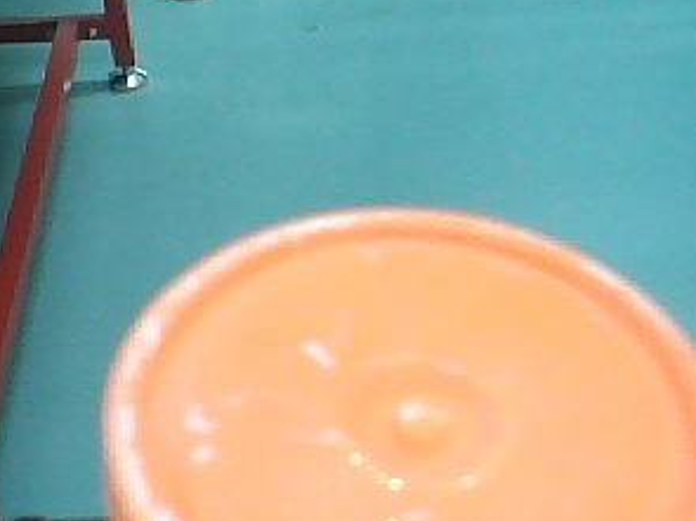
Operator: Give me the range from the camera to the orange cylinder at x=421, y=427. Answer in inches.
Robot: 3.5 in
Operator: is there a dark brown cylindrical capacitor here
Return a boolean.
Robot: false
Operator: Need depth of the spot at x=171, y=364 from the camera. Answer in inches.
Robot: 3.6 in
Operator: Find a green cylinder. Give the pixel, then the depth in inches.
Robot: not in this picture
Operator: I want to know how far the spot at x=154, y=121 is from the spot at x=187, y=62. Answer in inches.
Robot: 8.7 in
